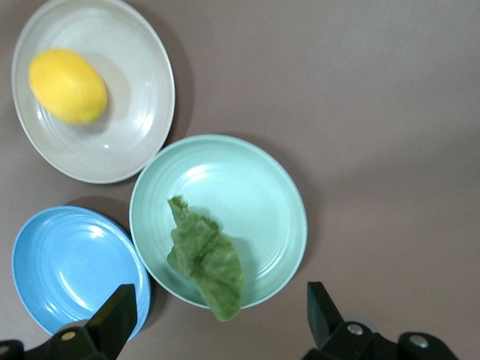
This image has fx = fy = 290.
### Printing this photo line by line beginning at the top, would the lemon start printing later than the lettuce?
no

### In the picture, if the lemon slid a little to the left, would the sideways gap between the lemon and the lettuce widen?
yes

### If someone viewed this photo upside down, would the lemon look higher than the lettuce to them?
no

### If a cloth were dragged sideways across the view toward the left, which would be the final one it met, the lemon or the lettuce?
the lemon

